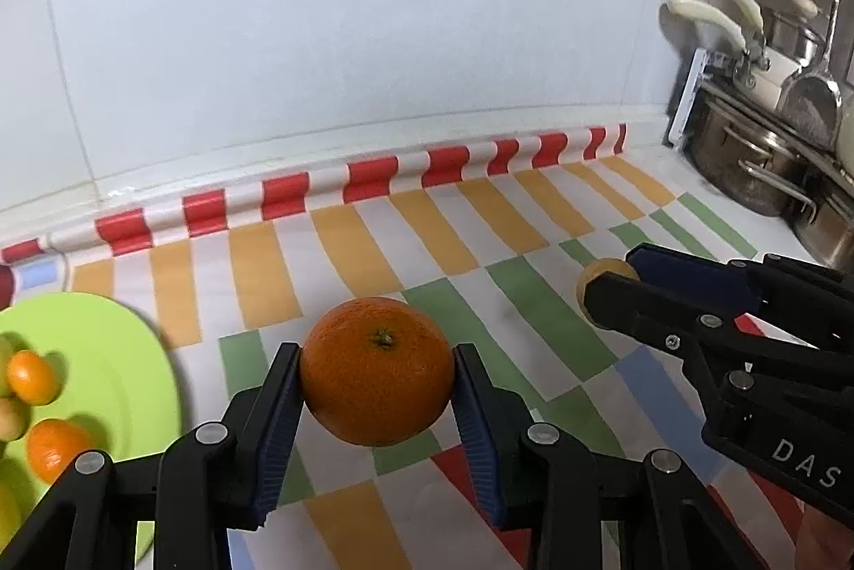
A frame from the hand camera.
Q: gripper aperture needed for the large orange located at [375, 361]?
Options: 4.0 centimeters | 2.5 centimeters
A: 4.0 centimeters
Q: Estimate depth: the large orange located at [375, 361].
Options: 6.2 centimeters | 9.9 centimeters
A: 9.9 centimeters
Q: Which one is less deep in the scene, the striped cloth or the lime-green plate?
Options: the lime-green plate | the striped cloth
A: the striped cloth
